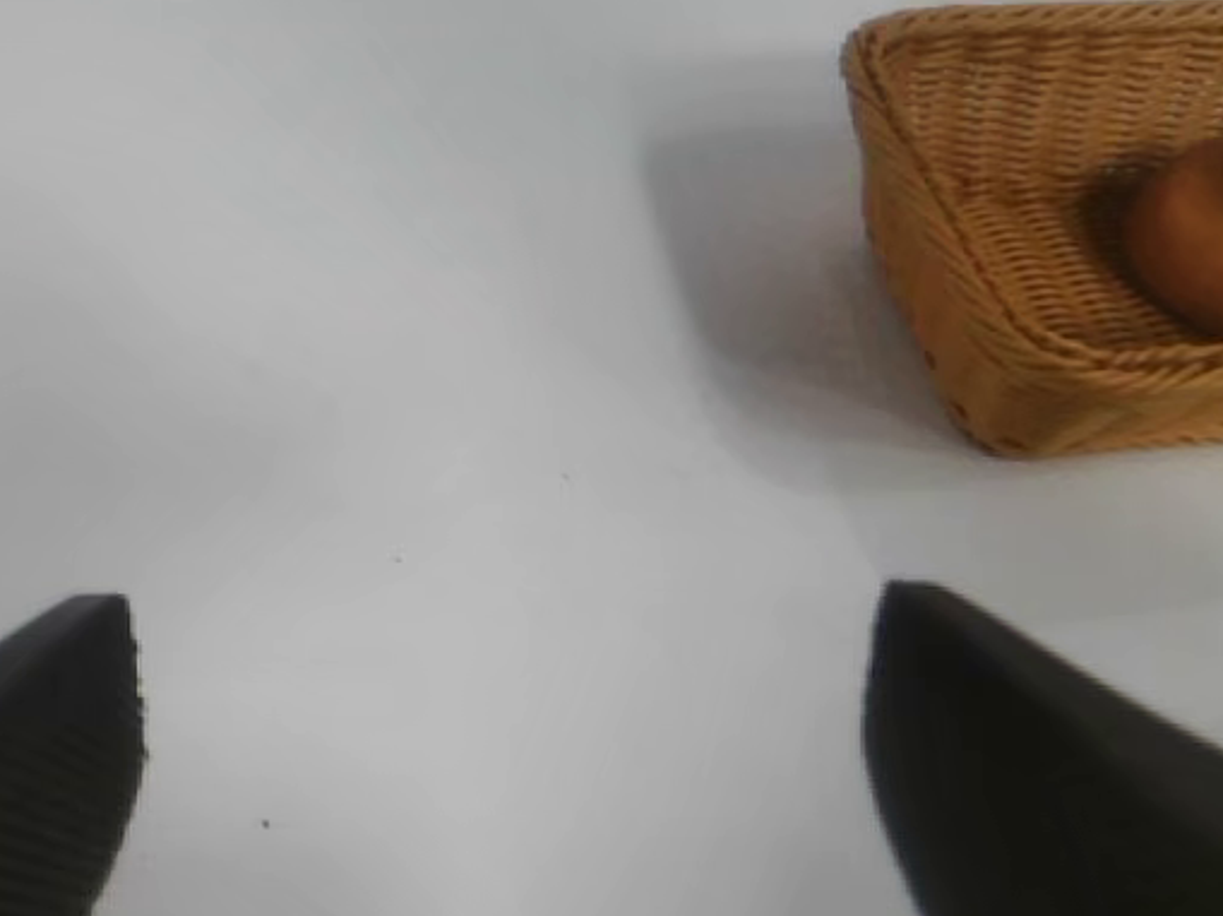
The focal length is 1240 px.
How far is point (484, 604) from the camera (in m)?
0.41
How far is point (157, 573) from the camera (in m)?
0.41
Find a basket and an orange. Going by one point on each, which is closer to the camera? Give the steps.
Basket: at (981, 328), depth ≈ 40.3 cm
Orange: at (1207, 232), depth ≈ 47.6 cm
Comparison: 40.3 < 47.6
Closer to the camera: basket
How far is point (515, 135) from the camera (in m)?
0.57
